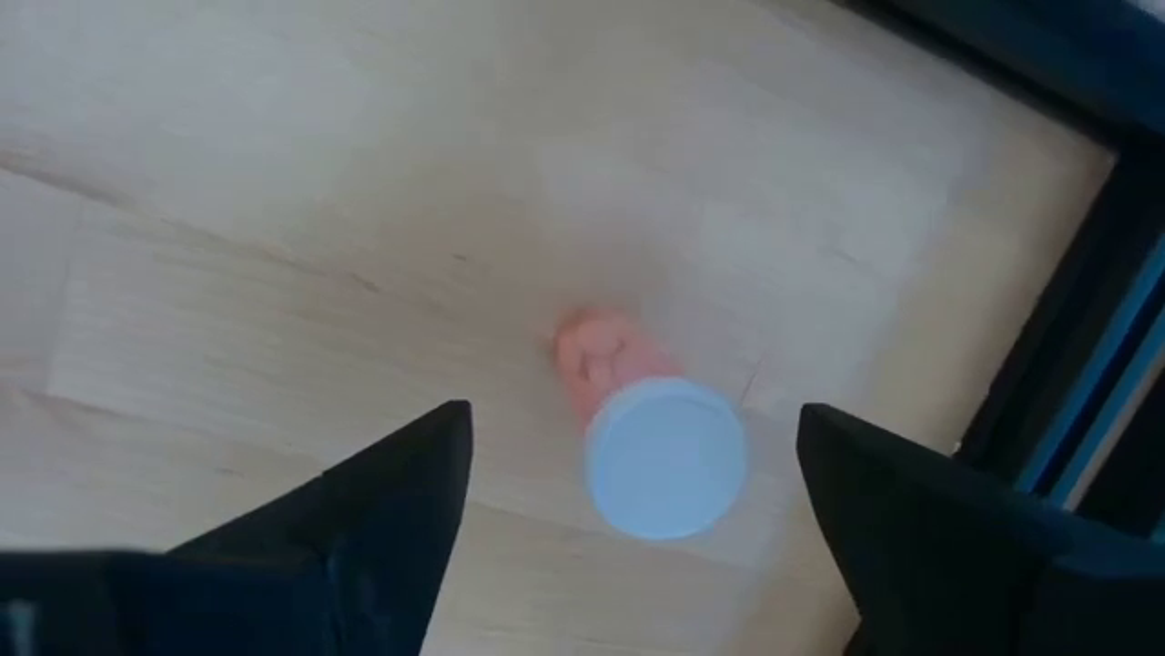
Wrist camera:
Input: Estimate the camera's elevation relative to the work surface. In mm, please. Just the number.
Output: 138
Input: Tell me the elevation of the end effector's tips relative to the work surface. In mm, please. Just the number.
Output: 42
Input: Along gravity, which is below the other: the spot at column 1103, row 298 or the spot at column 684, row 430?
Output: spot at column 1103, row 298
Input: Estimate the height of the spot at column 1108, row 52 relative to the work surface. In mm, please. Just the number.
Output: 17
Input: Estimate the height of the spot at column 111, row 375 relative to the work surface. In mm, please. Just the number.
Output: 0
